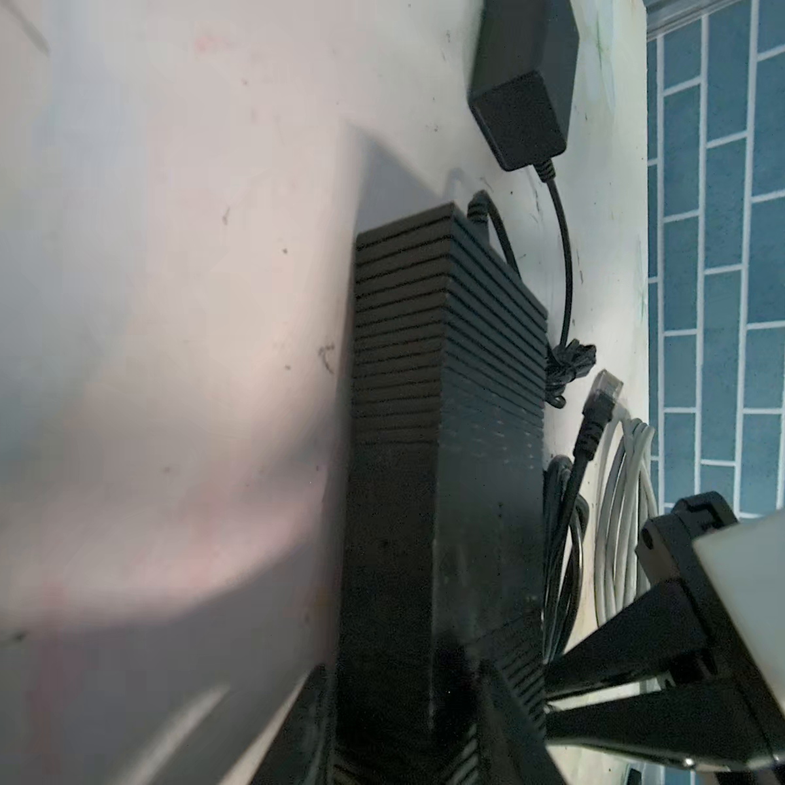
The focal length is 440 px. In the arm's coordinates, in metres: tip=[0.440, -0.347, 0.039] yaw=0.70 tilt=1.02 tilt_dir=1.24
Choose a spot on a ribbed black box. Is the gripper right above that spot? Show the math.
Ribbed black box: at (442, 521)
Spot straight below the gripper: (397, 683)
Error right in the image ≈ 0.008 m
Error up in the image ≈ 0.031 m
Image right, in the arm's axes = (cos(yaw), sin(yaw)) = (cos(0.70), sin(0.70)) = (0.765, 0.644)
Image up, in the arm's axes = (-sin(yaw), cos(yaw)) = (-0.644, 0.765)
Move = error right · image right + error up · image up = 0.008 · (0.765, 0.644) + 0.031 · (-0.644, 0.765) = (-0.014, 0.029) m
Target = tip + move = (0.440, -0.347) + (-0.014, 0.029) = (0.426, -0.318) m
Distance to move = √((-0.014)² + 0.029²) = 0.032 m
Lined up (within 0.02 m)? 0.032 ≥ 0.02, so no
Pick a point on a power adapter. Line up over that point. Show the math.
Power adapter: at (530, 36)
Spot straight below the gripper: (397, 683)
Error right in the image ≈ 0.074 m
Error up in the image ≈ 0.175 m
Image right, in the arm's axes = (cos(yaw), sin(yaw)) = (cos(0.70), sin(0.70)) = (0.765, 0.644)
Image up, in the arm's axes = (-sin(yaw), cos(yaw)) = (-0.644, 0.765)
Move = error right · image right + error up · image up = 0.074 · (0.765, 0.644) + 0.175 · (-0.644, 0.765) = (-0.056, 0.182) m
Target = tip + move = (0.440, -0.347) + (-0.056, 0.182) = (0.384, -0.165) m
Distance to move = √((-0.056)² + 0.182²) = 0.190 m
Lined up before moving (within 0.02 m)? 0.190 ≥ 0.02, so no
